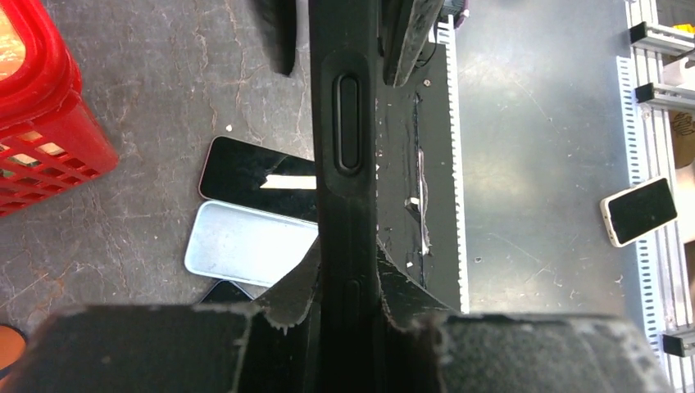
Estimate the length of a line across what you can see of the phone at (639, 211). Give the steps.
Physical size: about 7.8 cm
Edge pixels: (630, 189), (648, 232)
Size in pixels = sqrt((648 - 630)^2 + (232 - 189)^2) = 47 px
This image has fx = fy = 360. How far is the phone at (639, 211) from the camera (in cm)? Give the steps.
Depth = focal length * physical size / size in pixels = 360 * 7.8 / 47 = 59.7 cm
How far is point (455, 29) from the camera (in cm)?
50.7
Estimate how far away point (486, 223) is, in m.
0.487
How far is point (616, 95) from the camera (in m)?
0.607
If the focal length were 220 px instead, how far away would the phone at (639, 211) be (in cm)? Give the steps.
Depth = focal length * physical size / size in pixels = 220 * 7.8 / 47 = 36.5 cm
